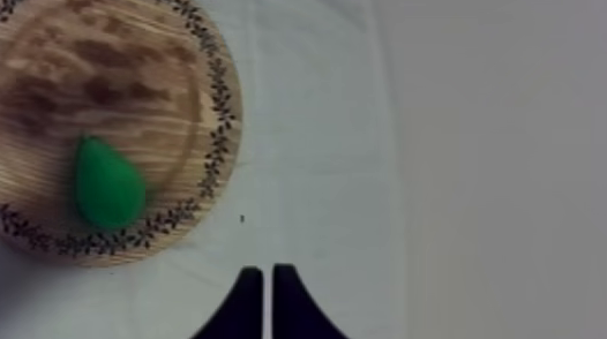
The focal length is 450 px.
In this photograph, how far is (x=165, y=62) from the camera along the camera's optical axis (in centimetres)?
42.7

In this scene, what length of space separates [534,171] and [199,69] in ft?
1.263

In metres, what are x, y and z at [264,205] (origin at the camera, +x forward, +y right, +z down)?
(0.483, -0.042, 0.039)

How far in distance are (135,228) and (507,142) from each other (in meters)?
0.416

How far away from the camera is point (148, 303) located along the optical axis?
405mm

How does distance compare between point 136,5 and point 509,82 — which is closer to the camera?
point 136,5

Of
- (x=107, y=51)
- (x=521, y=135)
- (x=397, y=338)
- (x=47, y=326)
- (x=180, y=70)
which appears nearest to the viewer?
(x=47, y=326)

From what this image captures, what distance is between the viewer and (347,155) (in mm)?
549

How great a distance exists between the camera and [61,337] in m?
0.354

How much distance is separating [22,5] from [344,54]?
0.380m

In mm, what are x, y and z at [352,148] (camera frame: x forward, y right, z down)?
(554, 61, -26)

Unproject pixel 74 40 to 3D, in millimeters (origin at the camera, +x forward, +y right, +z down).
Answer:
(375, -217, -124)

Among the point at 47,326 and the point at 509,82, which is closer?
the point at 47,326

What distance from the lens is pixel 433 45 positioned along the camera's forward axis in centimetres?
55.3

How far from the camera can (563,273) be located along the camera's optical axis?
0.437 metres

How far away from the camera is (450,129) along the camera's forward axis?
0.546 metres

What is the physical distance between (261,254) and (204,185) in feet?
0.335

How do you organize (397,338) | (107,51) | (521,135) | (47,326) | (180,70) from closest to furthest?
(47,326), (107,51), (180,70), (521,135), (397,338)

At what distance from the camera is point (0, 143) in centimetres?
33.1

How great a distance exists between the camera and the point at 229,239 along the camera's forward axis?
1.502 ft

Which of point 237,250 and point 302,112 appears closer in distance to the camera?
point 237,250

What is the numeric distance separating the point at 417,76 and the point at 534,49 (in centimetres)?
16.7

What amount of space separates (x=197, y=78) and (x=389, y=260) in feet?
1.106
